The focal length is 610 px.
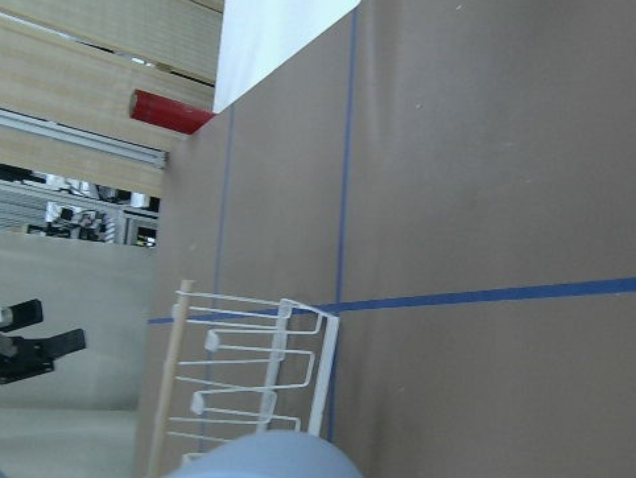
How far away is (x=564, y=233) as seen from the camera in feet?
1.578

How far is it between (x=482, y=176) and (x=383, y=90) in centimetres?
22.8

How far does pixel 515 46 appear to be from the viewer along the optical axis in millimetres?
564

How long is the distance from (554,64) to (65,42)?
1582 mm

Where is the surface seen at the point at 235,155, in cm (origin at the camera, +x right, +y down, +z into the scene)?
(-15.7, -16.0, 118.1)

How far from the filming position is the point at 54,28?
177.2 centimetres

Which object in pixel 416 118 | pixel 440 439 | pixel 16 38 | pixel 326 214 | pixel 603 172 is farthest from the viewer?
pixel 16 38

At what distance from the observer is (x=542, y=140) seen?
516 mm

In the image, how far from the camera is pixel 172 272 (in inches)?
57.23

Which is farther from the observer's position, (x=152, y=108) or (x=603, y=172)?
(x=152, y=108)

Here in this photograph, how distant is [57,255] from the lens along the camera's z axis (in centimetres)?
187.3

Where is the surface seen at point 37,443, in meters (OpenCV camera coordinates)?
(-0.785, 0.572, 1.710)

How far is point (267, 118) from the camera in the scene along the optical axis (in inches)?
42.00

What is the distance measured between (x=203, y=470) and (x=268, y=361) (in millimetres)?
789

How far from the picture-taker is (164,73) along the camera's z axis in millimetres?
1897

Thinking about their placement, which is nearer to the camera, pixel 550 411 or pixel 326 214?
pixel 550 411

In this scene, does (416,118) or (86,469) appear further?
(86,469)

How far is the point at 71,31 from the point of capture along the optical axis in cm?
178.6

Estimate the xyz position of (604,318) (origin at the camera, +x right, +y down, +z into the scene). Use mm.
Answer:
(210, 58, 436)

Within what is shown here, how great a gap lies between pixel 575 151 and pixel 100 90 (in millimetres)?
1632

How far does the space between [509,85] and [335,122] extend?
0.324 meters

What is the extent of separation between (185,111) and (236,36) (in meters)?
0.326

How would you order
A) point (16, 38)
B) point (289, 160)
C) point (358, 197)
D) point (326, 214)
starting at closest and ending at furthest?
point (358, 197), point (326, 214), point (289, 160), point (16, 38)
